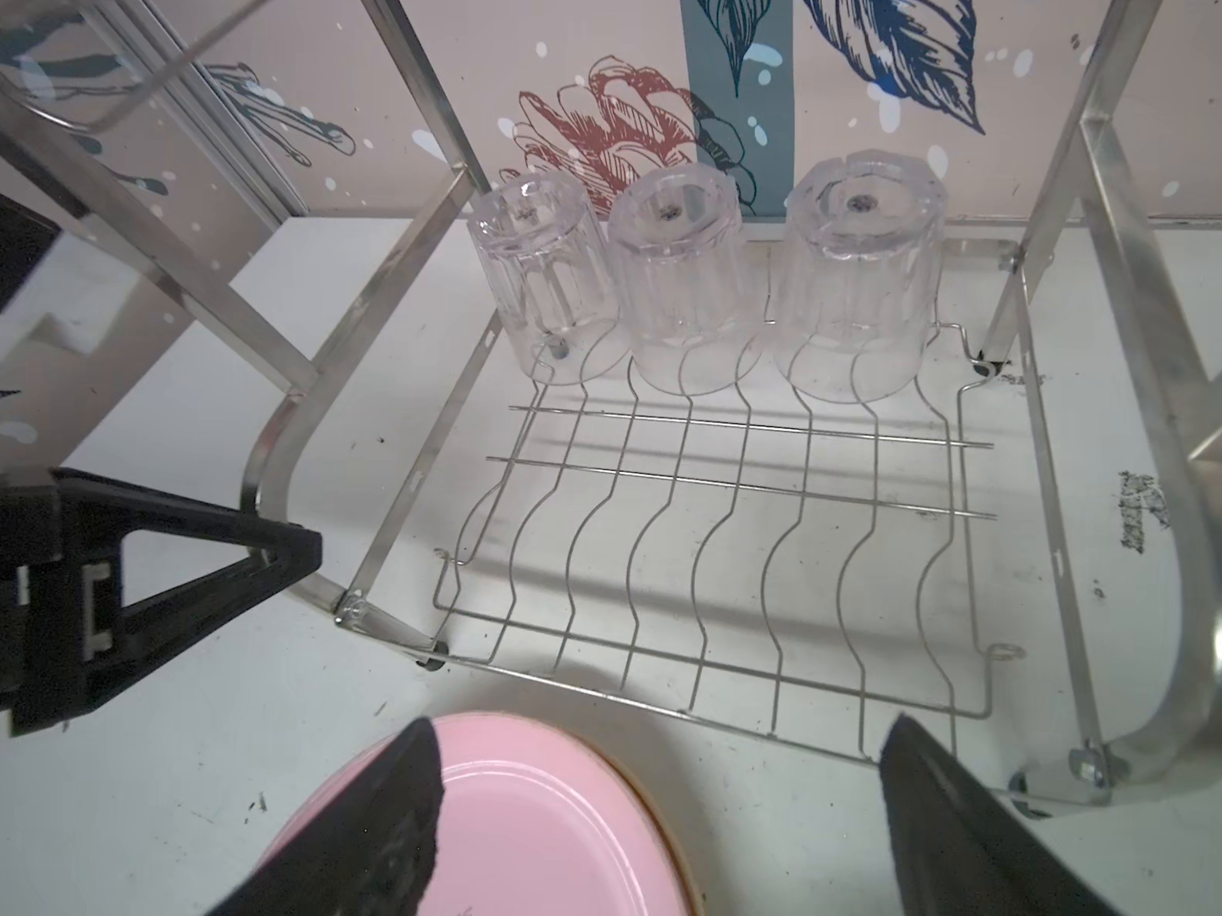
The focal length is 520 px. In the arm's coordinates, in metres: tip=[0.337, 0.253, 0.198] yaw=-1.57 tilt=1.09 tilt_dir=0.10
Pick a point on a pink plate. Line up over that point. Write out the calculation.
Pink plate: pixel (551, 840)
Where the gripper would land: (729, 800)
Offset right in the picture ≈ -0.077 m
Offset up in the picture ≈ -0.014 m
Picture right, in the arm's axes = (cos(yaw), sin(yaw)) = (cos(-1.57), sin(-1.57)) = (0.001, -1.000)
Picture up, in the arm's axes = (-sin(yaw), cos(yaw)) = (1.000, 0.001)
Move = offset right × picture right + offset up × picture up = -0.077 × (0.001, -1.000) + (-0.014) × (1.000, 0.001) = (-0.014, 0.077) m
New position = tip + move = (0.337, 0.253) + (-0.014, 0.077) = (0.323, 0.330) m
Distance to move = √((-0.014)² + 0.077²) = 0.078 m
Lined up before moving (within 0.02 m)? 0.078 ≥ 0.02, so no
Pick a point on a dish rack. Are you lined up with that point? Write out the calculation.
Dish rack: pixel (679, 644)
Where the gripper would land: (729, 800)
Offset right in the picture ≈ -0.021 m
Offset up in the picture ≈ 0.068 m
Picture right, in the arm's axes = (cos(yaw), sin(yaw)) = (cos(-1.57), sin(-1.57)) = (0.001, -1.000)
Picture up, in the arm's axes = (-sin(yaw), cos(yaw)) = (1.000, 0.001)
Move = offset right × picture right + offset up × picture up = -0.021 × (0.001, -1.000) + 0.068 × (1.000, 0.001) = (0.068, 0.021) m
New position = tip + move = (0.337, 0.253) + (0.068, 0.021) = (0.405, 0.274) m
Distance to move = √(0.068² + 0.021²) = 0.071 m
Lined up (within 0.02 m)? 0.071 ≥ 0.02, so no
